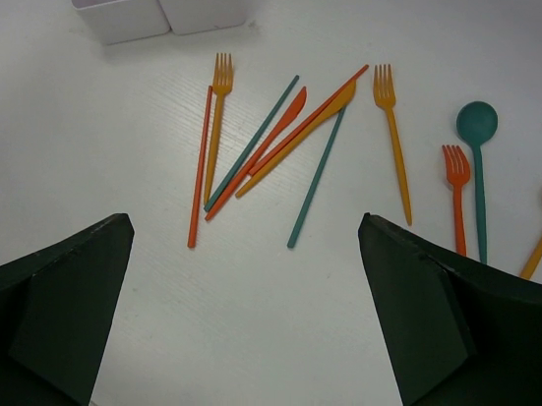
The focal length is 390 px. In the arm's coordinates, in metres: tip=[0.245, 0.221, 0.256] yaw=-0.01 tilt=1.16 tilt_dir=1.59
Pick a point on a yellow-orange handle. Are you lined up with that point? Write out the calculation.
Yellow-orange handle: pixel (528, 270)
Going straight down, the gripper lands at: (266, 265)
Offset right in the image ≈ 0.250 m
Offset up in the image ≈ -0.006 m
Image right, in the arm's axes = (cos(yaw), sin(yaw)) = (cos(-0.01), sin(-0.01)) = (1.000, -0.010)
Image up, in the arm's axes = (-sin(yaw), cos(yaw)) = (0.010, 1.000)
Move = offset right × image right + offset up × image up = 0.250 × (1.000, -0.010) + (-0.006) × (0.010, 1.000) = (0.250, -0.009) m
New position = tip + move = (0.245, 0.221) + (0.250, -0.009) = (0.495, 0.212) m
Length of the move = √(0.250² + (-0.009)²) = 0.250 m
Lined up (within 0.02 m)? 0.250 ≥ 0.02, so no
